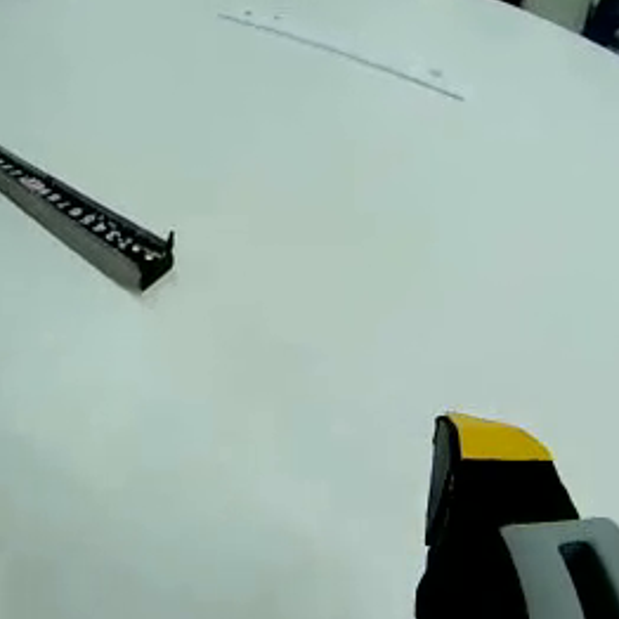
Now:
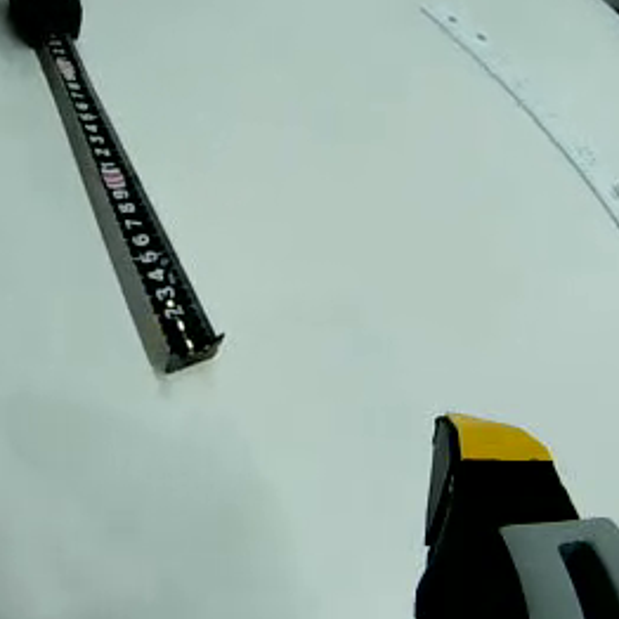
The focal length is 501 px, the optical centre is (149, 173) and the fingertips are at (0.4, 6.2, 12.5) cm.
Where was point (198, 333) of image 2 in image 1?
[152, 248]
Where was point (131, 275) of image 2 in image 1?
[80, 237]
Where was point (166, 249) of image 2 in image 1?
[98, 209]
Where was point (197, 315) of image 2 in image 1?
[143, 237]
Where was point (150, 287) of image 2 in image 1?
[100, 235]
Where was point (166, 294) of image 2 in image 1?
[114, 235]
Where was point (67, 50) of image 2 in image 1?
out of view
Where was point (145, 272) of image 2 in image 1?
[91, 229]
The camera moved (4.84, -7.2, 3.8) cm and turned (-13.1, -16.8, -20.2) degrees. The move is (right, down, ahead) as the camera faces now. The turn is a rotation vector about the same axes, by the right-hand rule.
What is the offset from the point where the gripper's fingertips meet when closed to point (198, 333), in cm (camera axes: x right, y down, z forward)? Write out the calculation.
In image 1: (152, 248)
Lens distortion: small
Corrected for the turn = (152, 248) rotated by (13.1, 16.8, 20.2) degrees = (293, 158)
Shift in y = 158 − 333 = -175 px
Pixels from centre = 158 − 173 = -15 px
Depth = (focal length × move down − pixels from centre × move ahead) / shift = (501 × (-7.2) − (-15) × 3.8) / (-175) = (-3607.2 − (-57)) / (-175) = -3550.2 / (-175) = 20.3 cm
Right of the camera ≈ 2.1 cm
Down from the camera ≈ 6.7 cm
Offset = (right, down, depth) − fingertips = (2.1, 6.7, 20.3) − (0.4, 6.2, 12.5) = (1.7, 0.5, 7.8) cm
Would the fingertips close on that exact spot? no
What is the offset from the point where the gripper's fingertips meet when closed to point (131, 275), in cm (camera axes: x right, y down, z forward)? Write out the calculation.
In image 1: (80, 237)
Lens distortion: small
Corrected for the turn = (80, 237) rotated by (13.1, 16.8, 20.2) degrees = (228, 122)
Shift in y = 122 − 275 = -153 px
Pixels from centre = 122 − 173 = -51 px
Depth = (focal length × move down − pixels from centre × move ahead) / shift = (501 × (-7.2) − (-51) × 3.8) / (-153) = (-3607.2 − (-193.8)) / (-153) = -3413.4 / (-153) = 22.3 cm
Right of the camera = (x − centre x) × depth / focal length = (131 − 149) × 22.3 / 501 = -0.8 cm
Down from the camera = (y − centre y) × depth / focal length = (275 − 173) × 22.3 / 501 = 4.5 cm
Offset = (right, down, depth) − fingertips = (-0.8, 4.5, 22.3) − (0.4, 6.2, 12.5) = (-1.2, -1.7, 9.8) cm
Would the fingertips close on that exact spot? no
